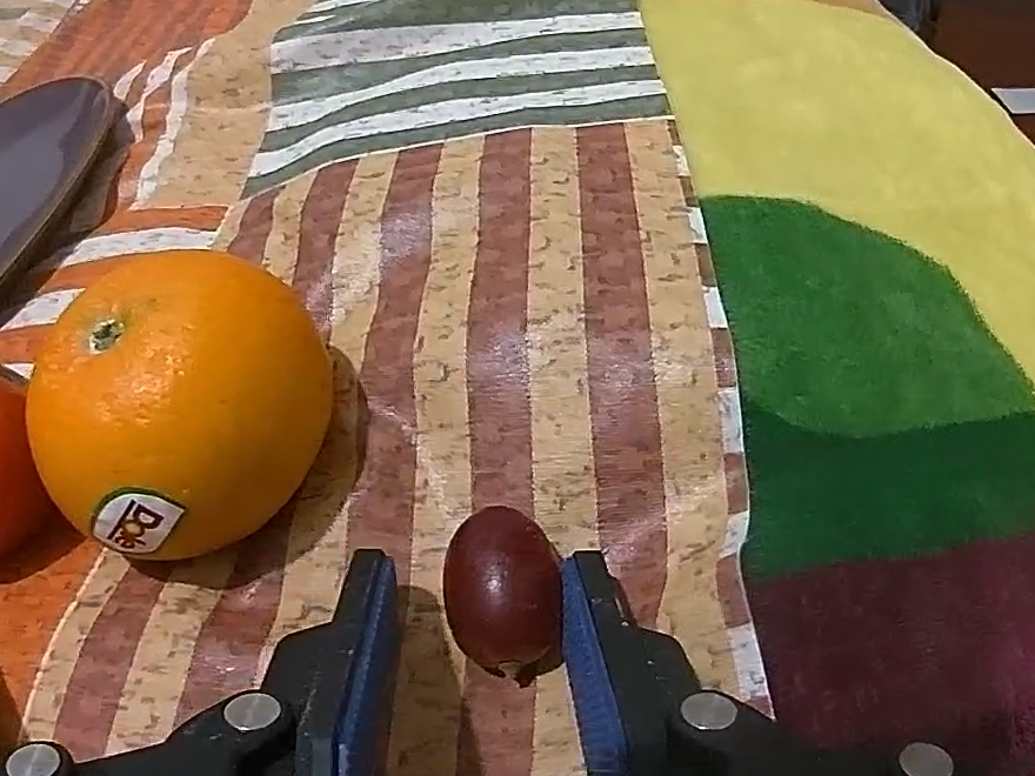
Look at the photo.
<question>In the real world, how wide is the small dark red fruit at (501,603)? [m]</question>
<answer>about 0.019 m</answer>
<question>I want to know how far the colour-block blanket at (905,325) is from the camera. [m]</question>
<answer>about 0.135 m</answer>
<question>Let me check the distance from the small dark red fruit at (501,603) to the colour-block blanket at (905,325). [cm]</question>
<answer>about 10.3 cm</answer>
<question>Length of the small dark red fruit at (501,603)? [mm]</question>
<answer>about 28 mm</answer>
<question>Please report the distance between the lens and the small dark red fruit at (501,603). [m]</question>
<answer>about 0.107 m</answer>
